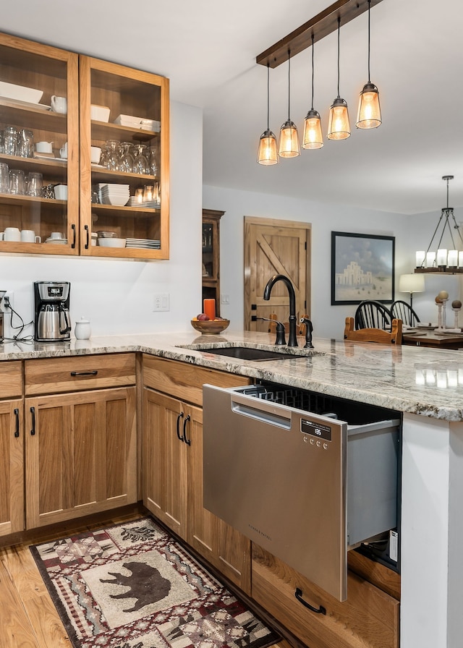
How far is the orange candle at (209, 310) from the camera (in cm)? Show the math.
Opposite edges: (209, 298), (209, 320)
Actual size: about 13.3 cm
Size in the image = 320 - 298 = 22 px
Focal length: about 500 px
Distance from the camera = focal length * actual size / size in the image = 500 * 13.3 / 22 = 302.3 cm
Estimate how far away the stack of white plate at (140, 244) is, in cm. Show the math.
Opposite edges: (125, 243), (160, 244)
Actual size: about 20.5 cm
Size in the image = sqrt((160 - 125)^2 + (244 - 243)^2) = 35 px
Distance from the camera = focal length * actual size / size in the image = 500 * 20.5 / 35 = 292.9 cm
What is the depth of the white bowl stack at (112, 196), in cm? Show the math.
Opposite edges: (98, 195), (130, 195)
Actual size: about 17.9 cm
Size in the image = 130 - 98 = 32 px
Distance from the camera = focal length * actual size / size in the image = 500 * 17.9 / 32 = 279.7 cm
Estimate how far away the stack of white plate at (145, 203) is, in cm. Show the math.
Opposite edges: (128, 201), (160, 204)
Actual size: about 18.8 cm
Size in the image = sqrt((160 - 128)^2 + (204 - 201)^2) = 32 px
Distance from the camera = focal length * actual size / size in the image = 500 * 18.8 / 32 = 293.8 cm
